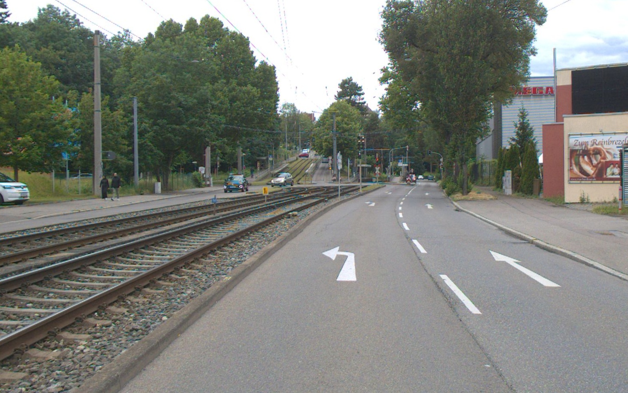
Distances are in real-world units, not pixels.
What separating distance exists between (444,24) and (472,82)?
13.0ft

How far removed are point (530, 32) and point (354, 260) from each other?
3750 centimetres

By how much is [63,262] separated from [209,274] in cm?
307

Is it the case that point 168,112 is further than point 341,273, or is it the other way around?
point 168,112

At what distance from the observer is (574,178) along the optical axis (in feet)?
105

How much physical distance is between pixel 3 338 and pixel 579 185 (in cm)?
2932

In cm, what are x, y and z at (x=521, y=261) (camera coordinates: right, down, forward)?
(378, 114, 1259)

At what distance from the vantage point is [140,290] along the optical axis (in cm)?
939

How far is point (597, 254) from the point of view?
13344mm

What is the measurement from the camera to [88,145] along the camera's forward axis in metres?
52.0

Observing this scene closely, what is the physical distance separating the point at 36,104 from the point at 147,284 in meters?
33.9

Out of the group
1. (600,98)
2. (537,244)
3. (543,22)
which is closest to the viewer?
(537,244)

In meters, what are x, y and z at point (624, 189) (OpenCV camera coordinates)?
(11.74, -0.24, 25.75)

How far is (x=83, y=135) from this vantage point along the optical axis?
50531mm

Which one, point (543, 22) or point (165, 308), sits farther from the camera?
point (543, 22)

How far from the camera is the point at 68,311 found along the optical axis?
7.34 metres

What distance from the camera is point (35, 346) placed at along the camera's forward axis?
21.1ft

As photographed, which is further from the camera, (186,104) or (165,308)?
(186,104)

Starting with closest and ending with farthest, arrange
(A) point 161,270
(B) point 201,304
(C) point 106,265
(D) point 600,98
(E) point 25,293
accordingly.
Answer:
(B) point 201,304, (E) point 25,293, (A) point 161,270, (C) point 106,265, (D) point 600,98

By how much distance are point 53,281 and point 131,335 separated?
13.8 ft

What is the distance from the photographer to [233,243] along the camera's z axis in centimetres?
1540

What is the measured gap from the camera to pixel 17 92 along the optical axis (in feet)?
128

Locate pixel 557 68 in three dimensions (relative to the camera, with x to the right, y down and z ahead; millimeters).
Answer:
(13888, -6935, 38838)
